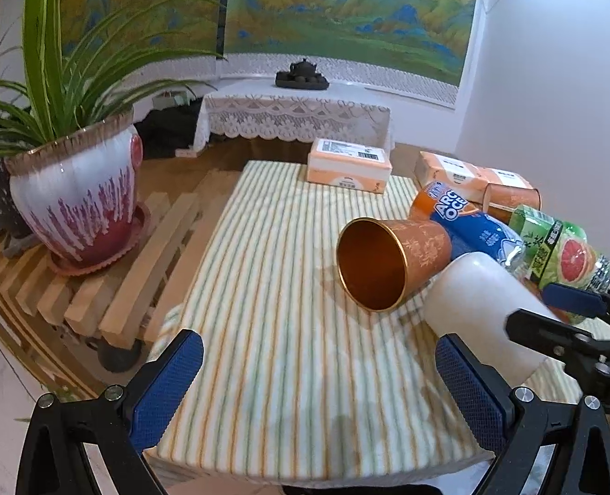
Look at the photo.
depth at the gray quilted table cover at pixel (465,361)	Not in view.
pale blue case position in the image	Can't see any pale blue case.
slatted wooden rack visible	True.
